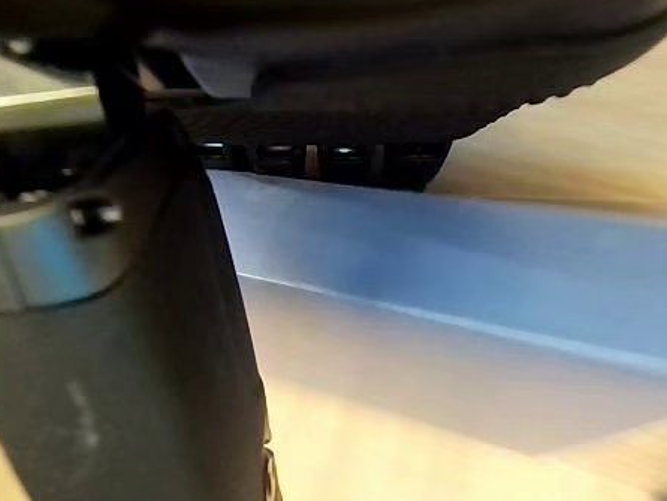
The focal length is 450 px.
true distance the surface at (295, 24) to the surface at (193, 115): 4.3 centimeters
less depth (the surface at (39, 325) vs the surface at (193, 115)): the surface at (39, 325)
3D distance between the surface at (594, 274) and the surface at (39, 325): 10.7 centimeters
range to the surface at (154, 83): 6.3 centimeters
the surface at (323, 250) to the surface at (154, 83) straight line: 6.1 centimeters
the surface at (323, 250) behind the surface at (241, 72) (depth): 6.0 centimeters
